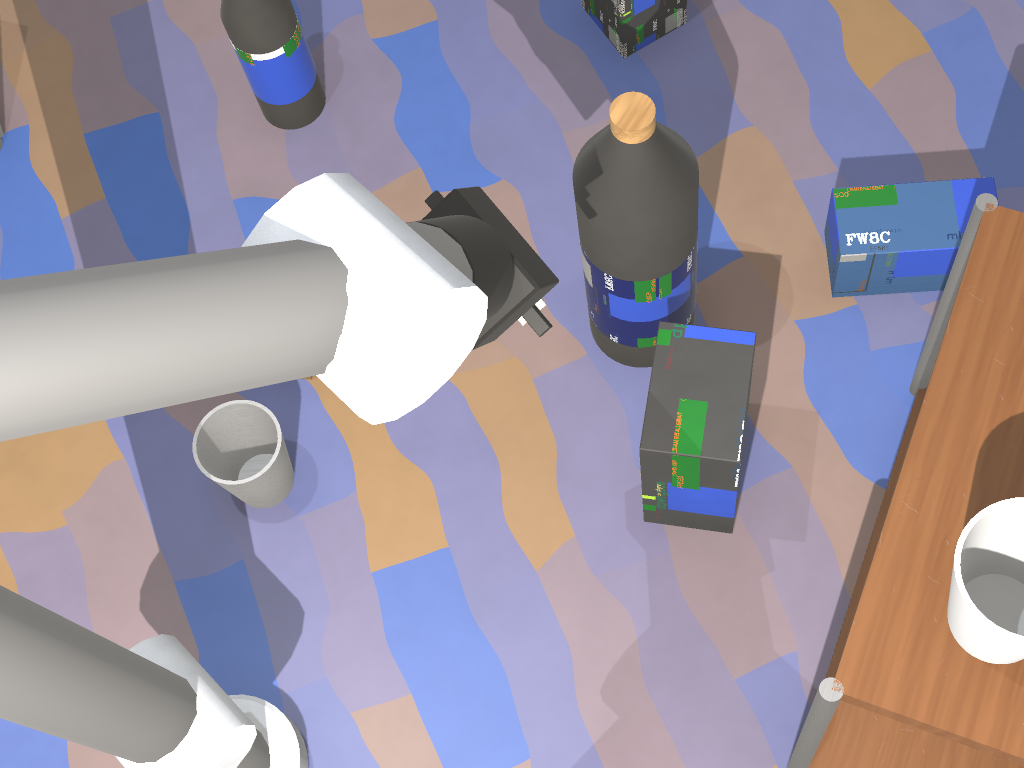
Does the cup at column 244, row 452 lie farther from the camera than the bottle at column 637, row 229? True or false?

True.

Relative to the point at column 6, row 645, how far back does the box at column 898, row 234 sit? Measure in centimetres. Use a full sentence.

The camera's distance to the box at column 898, row 234 is greater than its distance to the point at column 6, row 645 by 48.6 centimeters.

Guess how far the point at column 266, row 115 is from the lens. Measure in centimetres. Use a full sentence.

The picture puts the point at column 266, row 115 at a depth of 137.5 centimeters.

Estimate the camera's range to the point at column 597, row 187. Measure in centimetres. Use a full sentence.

From where the picture was taken, the point at column 597, row 187 is about 103.4 centimeters away.

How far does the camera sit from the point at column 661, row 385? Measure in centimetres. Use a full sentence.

The camera sees the point at column 661, row 385 at a depth of 107.1 centimeters.

